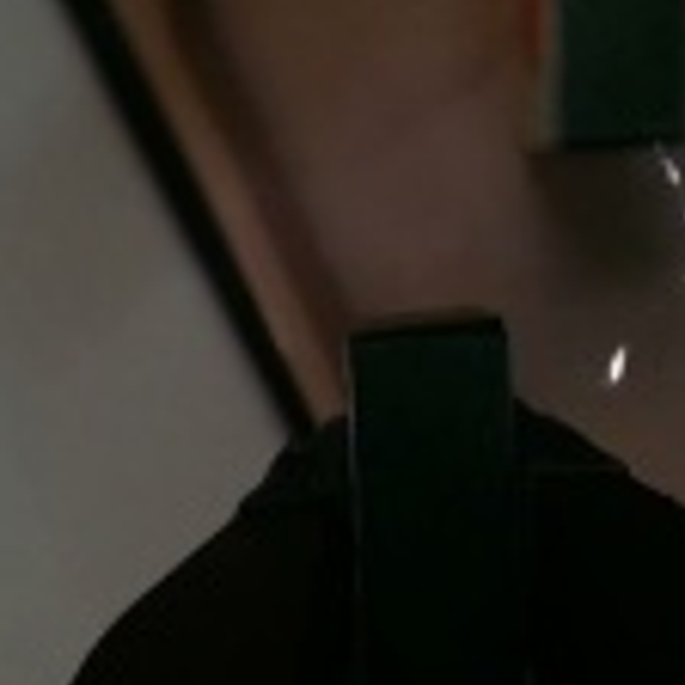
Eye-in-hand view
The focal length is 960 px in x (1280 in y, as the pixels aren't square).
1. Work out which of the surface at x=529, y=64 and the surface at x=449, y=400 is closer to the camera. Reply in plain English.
It looks like the surface at x=449, y=400 is nearer.
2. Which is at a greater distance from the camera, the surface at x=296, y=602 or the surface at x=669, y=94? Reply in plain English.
The surface at x=669, y=94 is more distant.
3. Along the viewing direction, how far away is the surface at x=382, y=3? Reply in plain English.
It's 17.9 cm away.
